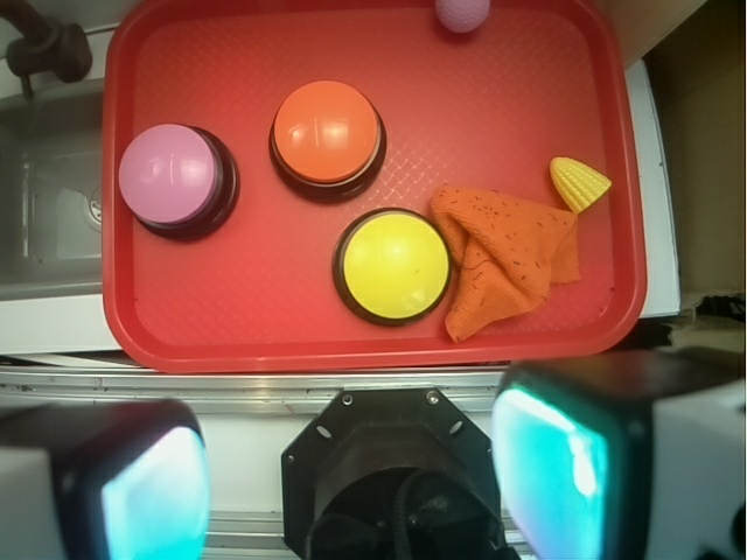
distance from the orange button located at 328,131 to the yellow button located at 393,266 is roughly 10.5 centimeters
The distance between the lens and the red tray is 29.1 centimeters.
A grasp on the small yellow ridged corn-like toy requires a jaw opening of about 2.9 centimeters.
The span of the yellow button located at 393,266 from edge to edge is 8.1 centimeters.
